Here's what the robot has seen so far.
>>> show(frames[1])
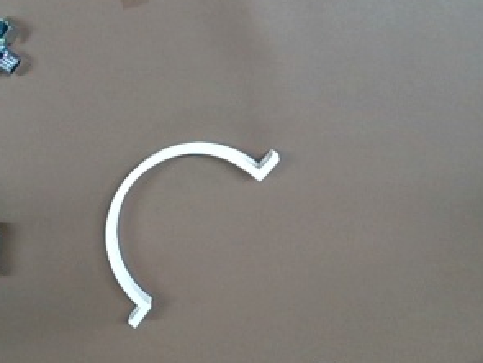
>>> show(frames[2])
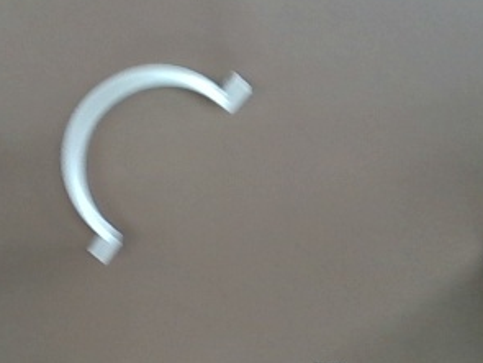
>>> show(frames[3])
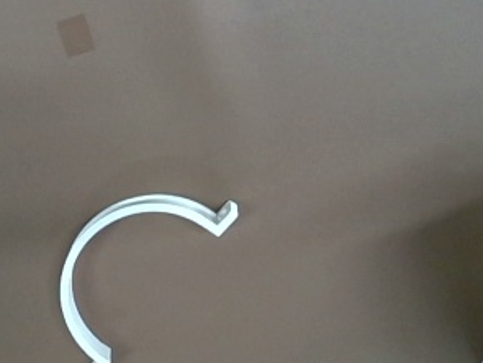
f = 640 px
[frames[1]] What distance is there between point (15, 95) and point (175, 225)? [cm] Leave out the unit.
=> 18.5
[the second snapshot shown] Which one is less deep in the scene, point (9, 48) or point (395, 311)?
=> point (9, 48)
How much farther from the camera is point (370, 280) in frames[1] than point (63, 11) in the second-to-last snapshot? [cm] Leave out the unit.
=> 8.5
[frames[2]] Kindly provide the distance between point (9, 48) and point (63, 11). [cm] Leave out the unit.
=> 5.6
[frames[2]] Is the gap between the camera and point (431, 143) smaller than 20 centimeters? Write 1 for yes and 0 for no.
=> 0
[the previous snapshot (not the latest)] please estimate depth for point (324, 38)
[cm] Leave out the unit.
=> 54.3
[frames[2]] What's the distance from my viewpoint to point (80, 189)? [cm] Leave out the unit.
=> 54.2
